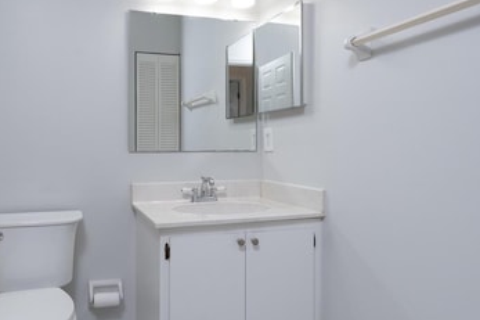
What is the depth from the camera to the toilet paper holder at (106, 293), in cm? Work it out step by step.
Edge pixels: (88, 293), (123, 293)
Actual span parallel to the image plane ≈ 17.7 cm
Span in pixels = 123 - 88 = 35 px
Focal length ≈ 390 px
Depth = focal length · actual span / span in pixels = 390 · 17.7 / 35 = 197.2 cm
